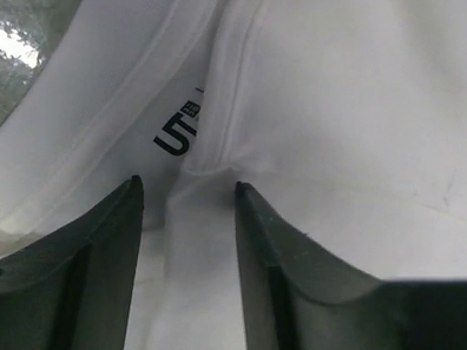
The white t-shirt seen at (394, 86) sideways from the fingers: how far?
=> right: 65 mm
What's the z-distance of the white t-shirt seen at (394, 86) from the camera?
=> about 146 mm
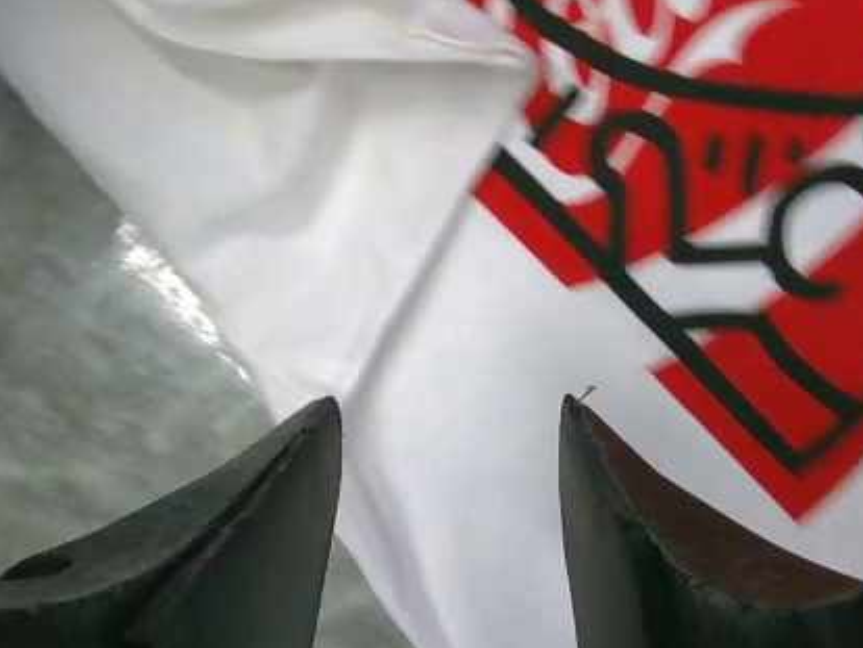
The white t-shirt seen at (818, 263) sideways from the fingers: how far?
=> right: 110 mm
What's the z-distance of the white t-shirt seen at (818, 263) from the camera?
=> about 251 mm
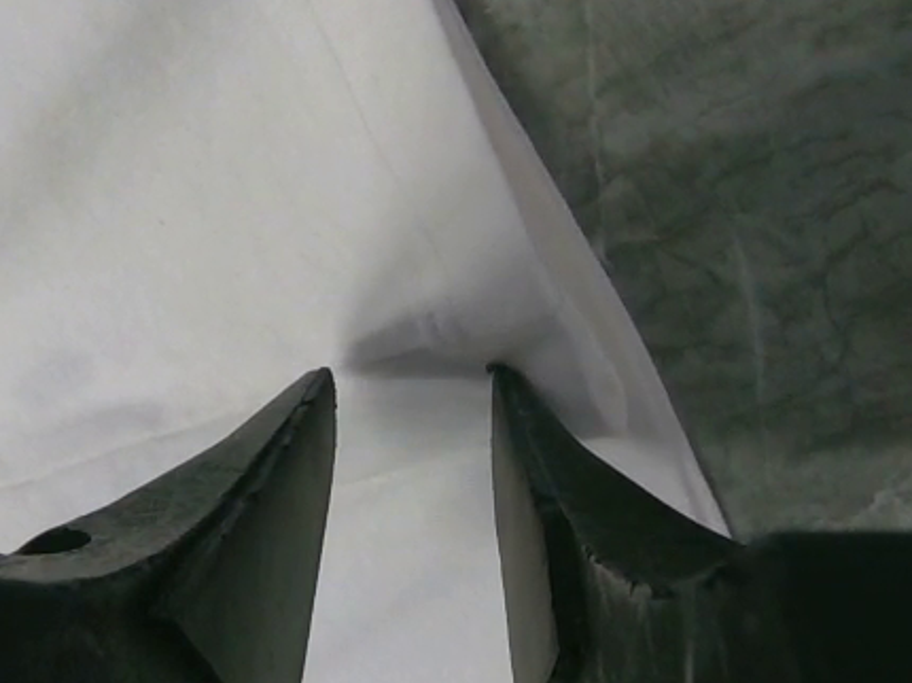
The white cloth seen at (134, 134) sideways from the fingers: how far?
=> left: 52 mm
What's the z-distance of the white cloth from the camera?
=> about 154 mm
